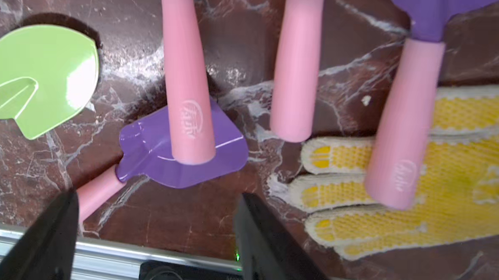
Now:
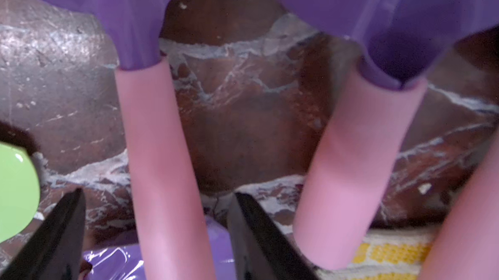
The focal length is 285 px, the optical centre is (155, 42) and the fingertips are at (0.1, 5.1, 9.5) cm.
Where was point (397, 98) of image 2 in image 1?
out of view
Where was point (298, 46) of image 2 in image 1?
out of view
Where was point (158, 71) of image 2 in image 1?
out of view
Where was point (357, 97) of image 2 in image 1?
out of view
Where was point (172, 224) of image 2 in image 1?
[185, 69]
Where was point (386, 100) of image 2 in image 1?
out of view
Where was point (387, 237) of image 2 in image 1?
[341, 141]
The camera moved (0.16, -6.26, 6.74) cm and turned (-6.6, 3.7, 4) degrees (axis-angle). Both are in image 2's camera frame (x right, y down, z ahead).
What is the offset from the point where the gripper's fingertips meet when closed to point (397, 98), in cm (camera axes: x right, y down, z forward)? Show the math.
In image 1: out of view, so can't triangulate
Depth ≈ 7.5 cm
Right of the camera = (x - centre x) * depth / focal length = (397 - 155) * 7.5 / 285 = 6.4 cm
Down from the camera = (y - centre y) * depth / focal length = (98 - 42) * 7.5 / 285 = 1.5 cm
Offset = (right, down, depth) - fingertips = (6.4, 1.5, 7.5) - (0.1, 5.1, 9.5) = (6.3, -3.6, -2.0) cm
Between the fingers? no
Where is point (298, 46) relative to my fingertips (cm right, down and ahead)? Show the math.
In image 1: out of view, so can't triangulate
Depth ≈ 10.2 cm
Right of the camera = (x - centre x) * depth / focal length = (298 - 155) * 10.2 / 285 = 5.1 cm
Down from the camera = (y - centre y) * depth / focal length = (46 - 42) * 10.2 / 285 = 0.1 cm
Offset = (right, down, depth) - fingertips = (5.1, 0.1, 10.2) - (0.1, 5.1, 9.5) = (5.0, -5.0, 0.7) cm
Between the fingers? no
